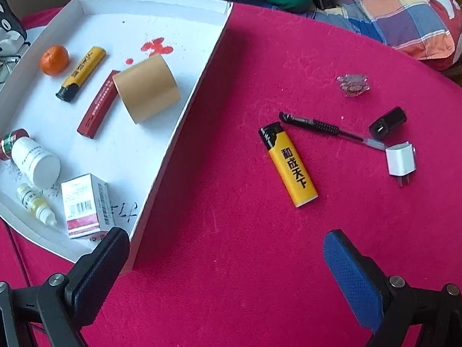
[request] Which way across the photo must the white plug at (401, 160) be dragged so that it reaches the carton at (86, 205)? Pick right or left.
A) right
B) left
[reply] B) left
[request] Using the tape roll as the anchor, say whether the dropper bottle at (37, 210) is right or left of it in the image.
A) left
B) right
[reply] A) left
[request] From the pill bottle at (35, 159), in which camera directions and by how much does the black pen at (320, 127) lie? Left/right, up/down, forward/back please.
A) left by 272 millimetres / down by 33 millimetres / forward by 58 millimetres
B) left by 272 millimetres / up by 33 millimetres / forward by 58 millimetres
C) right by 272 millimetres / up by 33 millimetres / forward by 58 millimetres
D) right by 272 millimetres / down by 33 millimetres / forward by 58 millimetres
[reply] C) right by 272 millimetres / up by 33 millimetres / forward by 58 millimetres
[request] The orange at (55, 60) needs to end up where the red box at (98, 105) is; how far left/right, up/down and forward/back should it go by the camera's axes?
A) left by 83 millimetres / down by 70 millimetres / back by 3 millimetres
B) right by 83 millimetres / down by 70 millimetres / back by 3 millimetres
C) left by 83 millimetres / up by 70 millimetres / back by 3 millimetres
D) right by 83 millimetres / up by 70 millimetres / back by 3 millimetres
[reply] B) right by 83 millimetres / down by 70 millimetres / back by 3 millimetres
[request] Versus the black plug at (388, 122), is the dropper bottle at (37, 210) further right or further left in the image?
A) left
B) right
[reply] A) left
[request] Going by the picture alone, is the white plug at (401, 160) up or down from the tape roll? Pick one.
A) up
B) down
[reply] B) down
